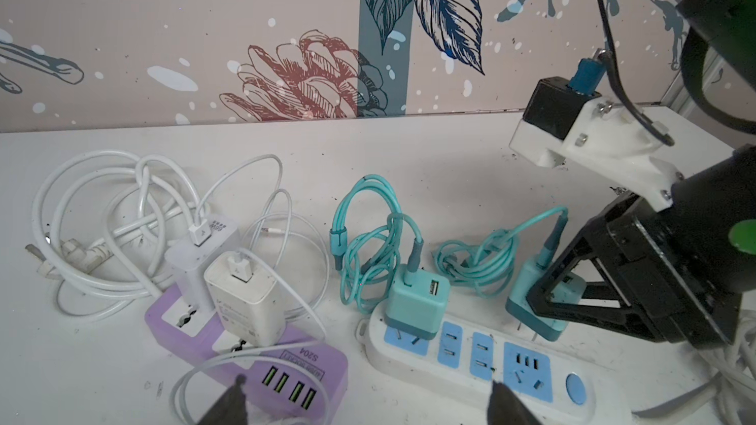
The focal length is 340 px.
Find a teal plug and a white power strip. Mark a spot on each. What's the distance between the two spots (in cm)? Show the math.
Teal plug: pixel (418, 290), depth ≈ 24.0 cm
White power strip: pixel (567, 391), depth ≈ 24.5 cm
Difference in the image plane ≈ 12.8 cm
Depth difference = 24.5 − 24.0 = 0.5 cm
Distance = √(difference in the image plane² + depth difference²) = √(12.8² + 0.5²) = 12.8 cm
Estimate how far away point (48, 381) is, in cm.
25.2
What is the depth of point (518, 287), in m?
0.260
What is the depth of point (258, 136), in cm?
49.8
